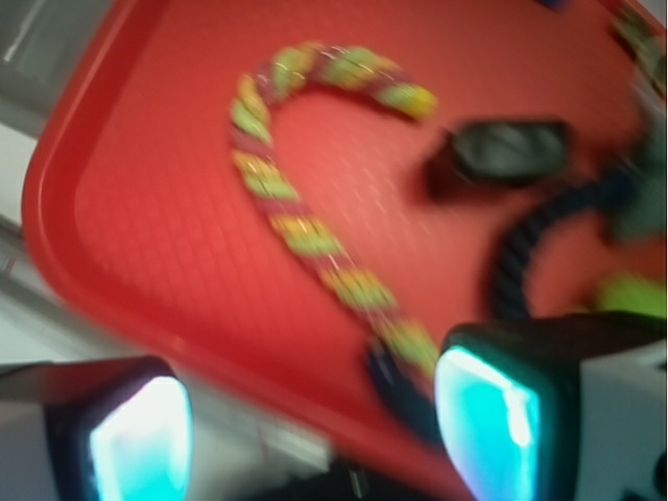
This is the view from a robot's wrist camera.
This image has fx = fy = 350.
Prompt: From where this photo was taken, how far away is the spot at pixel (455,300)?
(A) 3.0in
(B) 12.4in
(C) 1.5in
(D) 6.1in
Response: D

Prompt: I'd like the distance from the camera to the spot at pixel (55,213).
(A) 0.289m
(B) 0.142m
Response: B

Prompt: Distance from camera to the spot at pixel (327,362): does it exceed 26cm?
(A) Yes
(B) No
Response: B

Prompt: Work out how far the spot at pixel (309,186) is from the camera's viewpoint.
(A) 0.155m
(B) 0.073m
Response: A

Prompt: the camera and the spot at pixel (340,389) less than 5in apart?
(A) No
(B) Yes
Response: A

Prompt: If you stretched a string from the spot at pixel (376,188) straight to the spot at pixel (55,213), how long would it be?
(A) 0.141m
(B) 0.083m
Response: A

